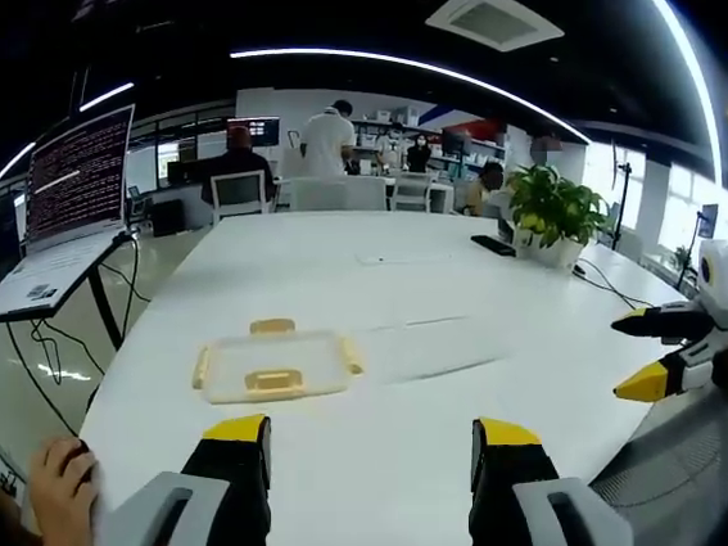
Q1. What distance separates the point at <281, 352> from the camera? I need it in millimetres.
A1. 328 mm

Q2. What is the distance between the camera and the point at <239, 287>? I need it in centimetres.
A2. 48.5 cm

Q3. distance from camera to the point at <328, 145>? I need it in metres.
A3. 2.460 m

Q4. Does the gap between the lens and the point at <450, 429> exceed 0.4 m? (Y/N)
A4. N

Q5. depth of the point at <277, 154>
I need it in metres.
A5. 3.471 m

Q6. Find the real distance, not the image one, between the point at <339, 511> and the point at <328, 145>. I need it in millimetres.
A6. 2743 mm

